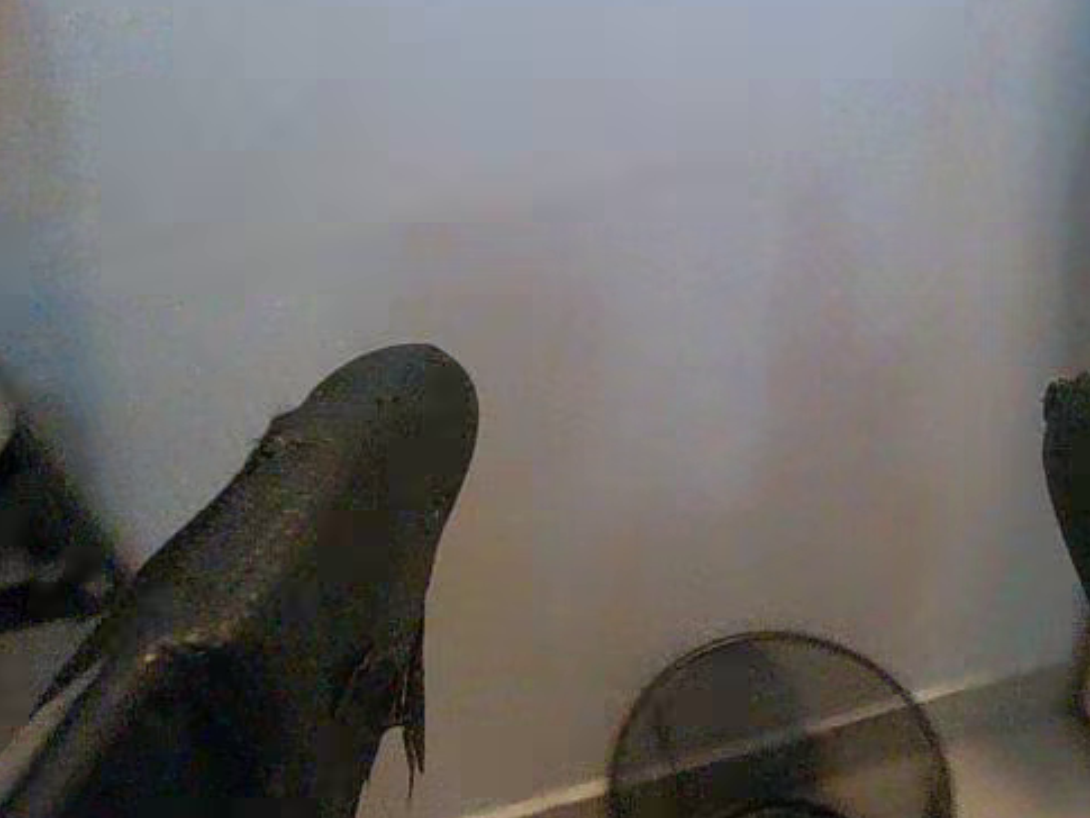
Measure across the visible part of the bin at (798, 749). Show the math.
Physical size: about 28.3 cm
Opposite edges: (612, 749), (942, 749)
Size in the image = 942 - 612 = 330 px
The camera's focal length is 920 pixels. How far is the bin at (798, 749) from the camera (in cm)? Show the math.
Depth = focal length * physical size / size in the image = 920 * 28.3 / 330 = 78.9 cm
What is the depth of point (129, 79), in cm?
47.0
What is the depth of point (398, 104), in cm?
50.8
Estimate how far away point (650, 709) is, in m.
0.807
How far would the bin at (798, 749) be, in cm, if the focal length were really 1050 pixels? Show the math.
Depth = focal length * physical size / size in the image = 1050 * 28.3 / 330 = 90.0 cm
